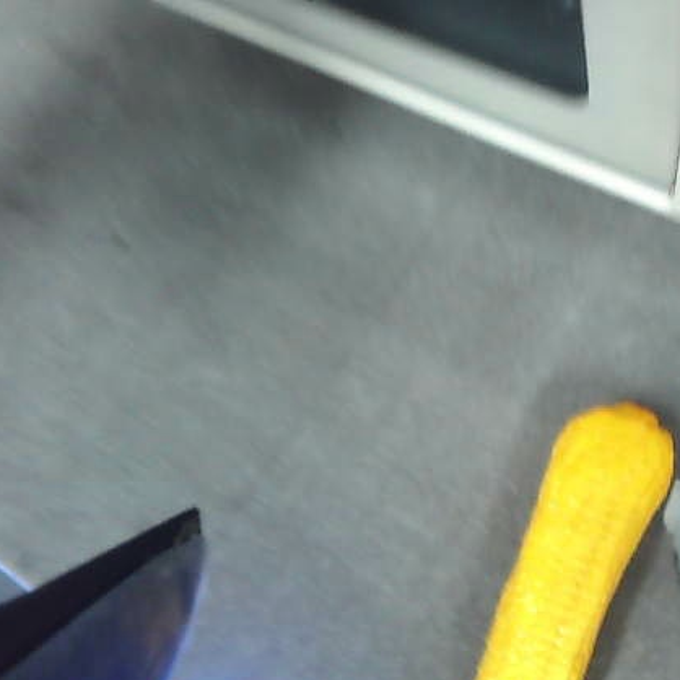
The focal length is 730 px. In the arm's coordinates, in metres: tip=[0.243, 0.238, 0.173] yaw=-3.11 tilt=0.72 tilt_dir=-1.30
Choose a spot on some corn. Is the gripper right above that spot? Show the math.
Corn: at (579, 570)
Where the gripper would land: (520, 582)
Error right in the image ≈ 0.021 m
Error up in the image ≈ 0.003 m
Image right, in the arm's axes = (cos(yaw), sin(yaw)) = (cos(-3.11), sin(-3.11)) = (-1.000, -0.032)
Image up, in the arm's axes = (-sin(yaw), cos(yaw)) = (0.032, -1.000)
Move = error right × image right + error up × image up = 0.021 × (-1.000, -0.032) + 0.003 × (0.032, -1.000) = (-0.021, -0.004) m
Goal = tip + move = (0.243, 0.238) + (-0.021, -0.004) = (0.222, 0.234) m
Distance to move = √((-0.021)² + (-0.004)²) = 0.021 m
Lined up (within 0.02 m)? 0.021 ≥ 0.02, so no
